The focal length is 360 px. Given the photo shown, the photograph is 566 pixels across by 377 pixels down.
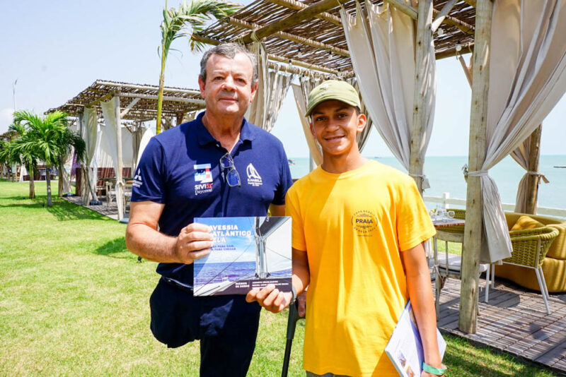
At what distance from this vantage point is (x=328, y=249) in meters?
1.45

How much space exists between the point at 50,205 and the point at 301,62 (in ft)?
37.0

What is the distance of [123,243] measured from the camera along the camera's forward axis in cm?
766

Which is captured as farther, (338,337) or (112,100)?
(112,100)

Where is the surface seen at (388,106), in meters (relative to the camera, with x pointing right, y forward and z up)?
(1.31, 4.54, 1.03)

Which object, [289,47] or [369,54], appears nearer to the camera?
[369,54]

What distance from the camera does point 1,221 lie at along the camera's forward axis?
10086 mm

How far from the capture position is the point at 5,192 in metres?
18.7

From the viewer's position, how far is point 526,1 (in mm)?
3545

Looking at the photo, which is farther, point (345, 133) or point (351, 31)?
point (351, 31)

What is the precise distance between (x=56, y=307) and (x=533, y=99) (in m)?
5.62

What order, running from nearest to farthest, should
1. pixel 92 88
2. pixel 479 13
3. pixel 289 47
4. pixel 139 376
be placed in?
pixel 139 376
pixel 479 13
pixel 289 47
pixel 92 88

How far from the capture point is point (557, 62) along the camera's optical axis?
10.9 ft

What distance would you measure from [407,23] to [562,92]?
1.84 meters

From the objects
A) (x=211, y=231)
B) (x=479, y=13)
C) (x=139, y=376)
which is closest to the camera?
(x=211, y=231)

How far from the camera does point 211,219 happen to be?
128 cm

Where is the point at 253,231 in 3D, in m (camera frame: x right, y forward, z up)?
(-0.11, 1.31, -0.16)

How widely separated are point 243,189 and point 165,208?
1.25 feet

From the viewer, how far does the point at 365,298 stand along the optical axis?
1.39m

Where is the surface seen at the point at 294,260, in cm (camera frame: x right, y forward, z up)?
(5, 158, -31)

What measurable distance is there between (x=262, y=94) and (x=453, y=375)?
5557 millimetres

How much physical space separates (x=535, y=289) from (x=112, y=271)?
6257 millimetres

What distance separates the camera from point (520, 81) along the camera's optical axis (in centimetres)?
346
